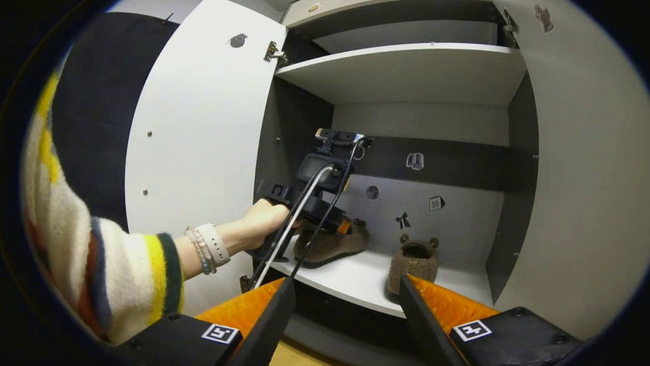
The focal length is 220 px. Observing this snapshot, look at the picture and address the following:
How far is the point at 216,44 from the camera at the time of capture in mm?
290

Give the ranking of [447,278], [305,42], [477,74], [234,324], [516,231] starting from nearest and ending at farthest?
1. [234,324]
2. [516,231]
3. [477,74]
4. [447,278]
5. [305,42]

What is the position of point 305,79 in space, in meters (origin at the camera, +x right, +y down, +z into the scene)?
(-0.050, -0.278, 0.455)

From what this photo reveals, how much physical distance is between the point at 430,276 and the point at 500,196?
29.0 cm

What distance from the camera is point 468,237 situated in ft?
1.332

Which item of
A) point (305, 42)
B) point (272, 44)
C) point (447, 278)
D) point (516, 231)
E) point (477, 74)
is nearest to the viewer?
point (516, 231)

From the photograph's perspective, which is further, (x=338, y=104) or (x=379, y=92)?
(x=338, y=104)

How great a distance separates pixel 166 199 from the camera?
0.286 metres

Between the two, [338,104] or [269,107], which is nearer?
[269,107]

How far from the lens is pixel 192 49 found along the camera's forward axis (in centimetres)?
25.7

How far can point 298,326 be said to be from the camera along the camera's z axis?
0.403 m

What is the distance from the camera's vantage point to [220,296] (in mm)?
367

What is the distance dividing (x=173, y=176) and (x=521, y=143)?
606mm

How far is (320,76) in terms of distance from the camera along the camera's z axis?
0.432 m

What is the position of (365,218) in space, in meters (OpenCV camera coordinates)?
(0.107, 0.108, 0.567)

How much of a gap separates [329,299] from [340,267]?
0.228 m

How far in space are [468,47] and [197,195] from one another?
20.63 inches

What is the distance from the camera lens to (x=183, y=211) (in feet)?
1.030

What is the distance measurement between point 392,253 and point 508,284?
1.020ft

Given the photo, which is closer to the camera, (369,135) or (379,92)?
(379,92)

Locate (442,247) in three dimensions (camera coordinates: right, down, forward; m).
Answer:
(0.280, 0.178, 0.444)

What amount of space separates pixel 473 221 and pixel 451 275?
0.500 ft

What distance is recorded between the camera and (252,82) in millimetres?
382
